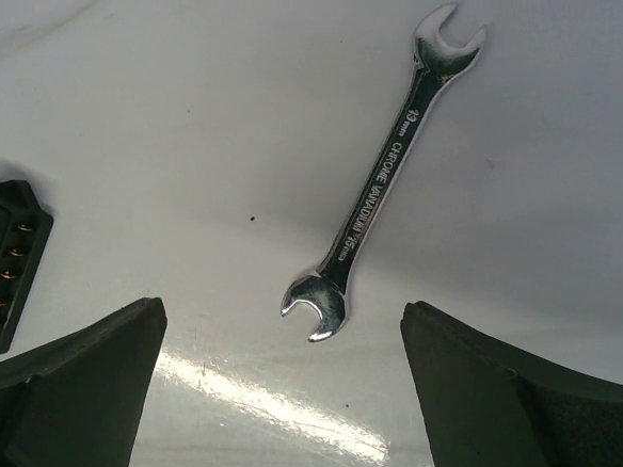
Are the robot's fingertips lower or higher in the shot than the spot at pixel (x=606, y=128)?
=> lower
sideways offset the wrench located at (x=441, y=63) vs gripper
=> 7.0 cm to the right
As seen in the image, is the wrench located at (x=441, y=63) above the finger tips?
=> yes
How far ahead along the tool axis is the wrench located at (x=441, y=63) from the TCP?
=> roughly 9.7 cm
